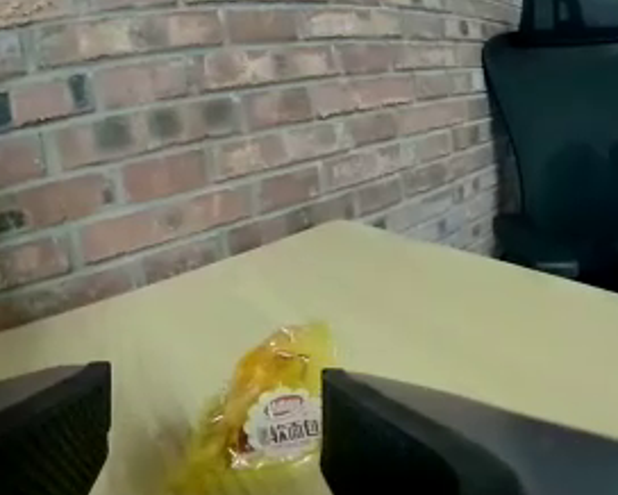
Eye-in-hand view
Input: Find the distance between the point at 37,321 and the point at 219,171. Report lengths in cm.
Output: Estimated: 29.3 centimetres.
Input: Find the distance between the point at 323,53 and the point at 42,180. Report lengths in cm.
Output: Estimated: 43.2 centimetres.
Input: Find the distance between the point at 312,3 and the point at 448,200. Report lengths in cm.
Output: Estimated: 50.3 centimetres.
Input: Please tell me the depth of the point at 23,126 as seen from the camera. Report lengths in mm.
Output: Roughly 267 millimetres.
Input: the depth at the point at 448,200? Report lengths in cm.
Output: Estimated at 76.3 centimetres.
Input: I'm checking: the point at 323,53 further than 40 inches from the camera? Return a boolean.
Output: False
